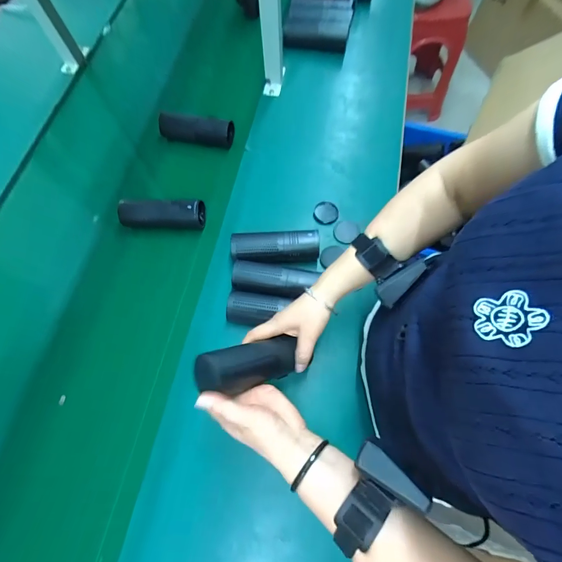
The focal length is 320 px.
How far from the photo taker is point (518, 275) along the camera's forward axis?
0.196 m

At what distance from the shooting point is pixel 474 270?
0.713 ft

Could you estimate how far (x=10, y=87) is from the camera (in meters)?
1.219

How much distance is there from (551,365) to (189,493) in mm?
555

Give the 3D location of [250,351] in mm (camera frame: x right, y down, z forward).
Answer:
(-38, 88, 395)

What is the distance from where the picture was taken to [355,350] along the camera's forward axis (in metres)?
0.596

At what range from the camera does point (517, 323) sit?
191 millimetres

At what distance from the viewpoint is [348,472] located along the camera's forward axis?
1.012 ft

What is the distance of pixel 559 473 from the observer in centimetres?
14.8

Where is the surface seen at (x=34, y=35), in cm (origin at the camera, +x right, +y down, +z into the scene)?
(-81.5, -81.1, 104.3)

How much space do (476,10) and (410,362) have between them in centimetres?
263.7

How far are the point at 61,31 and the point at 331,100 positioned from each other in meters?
0.695

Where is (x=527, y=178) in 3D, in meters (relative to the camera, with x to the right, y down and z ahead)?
(0.172, -0.071, 0.220)

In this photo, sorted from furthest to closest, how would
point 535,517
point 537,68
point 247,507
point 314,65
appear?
point 537,68
point 314,65
point 247,507
point 535,517

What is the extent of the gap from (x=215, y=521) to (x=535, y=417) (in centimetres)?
48.2

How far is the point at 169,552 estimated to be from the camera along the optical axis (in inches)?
17.95

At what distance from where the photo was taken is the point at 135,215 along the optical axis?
619 millimetres

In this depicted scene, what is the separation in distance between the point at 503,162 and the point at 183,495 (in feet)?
2.115

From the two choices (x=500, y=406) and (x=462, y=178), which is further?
(x=462, y=178)

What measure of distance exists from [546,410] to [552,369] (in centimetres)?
2.3

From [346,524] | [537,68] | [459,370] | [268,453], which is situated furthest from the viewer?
[537,68]

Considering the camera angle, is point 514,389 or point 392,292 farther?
point 392,292

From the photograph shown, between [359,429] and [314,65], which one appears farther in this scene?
[314,65]
